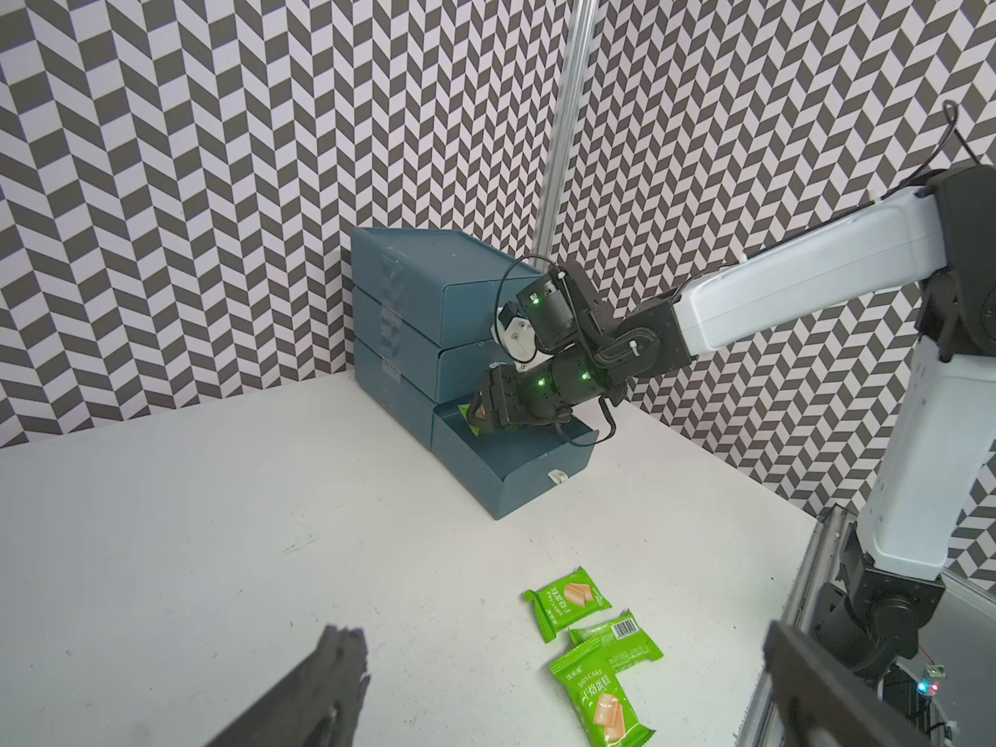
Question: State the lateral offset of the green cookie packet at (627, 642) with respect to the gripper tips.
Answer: right by 0.083 metres

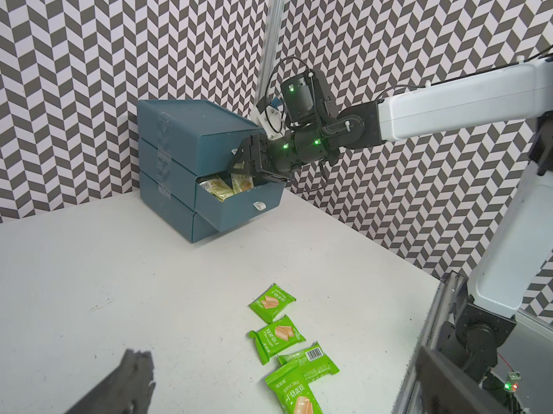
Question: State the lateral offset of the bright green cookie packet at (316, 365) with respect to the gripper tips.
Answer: right by 0.071 metres

